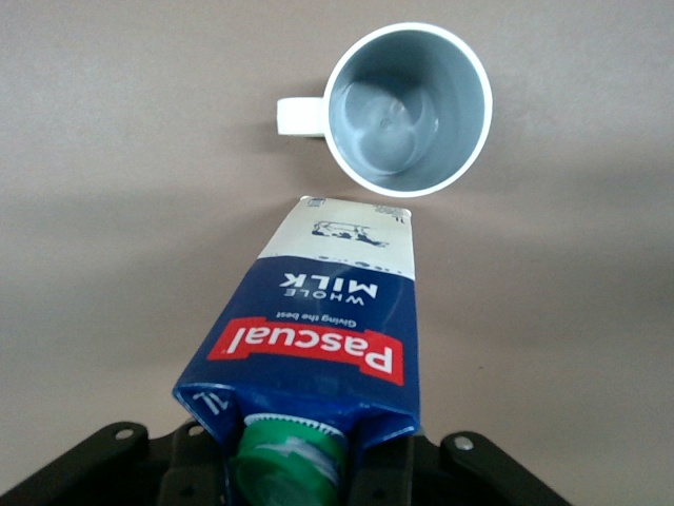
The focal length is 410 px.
[request] Locate the cup with one point.
[reply] 405,105
[request] Locate the milk and estimate the distance from the camera (meters).
[reply] 316,338, 0.114 m
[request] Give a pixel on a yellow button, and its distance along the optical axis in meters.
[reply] Not in the image.
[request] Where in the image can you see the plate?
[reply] Not in frame.
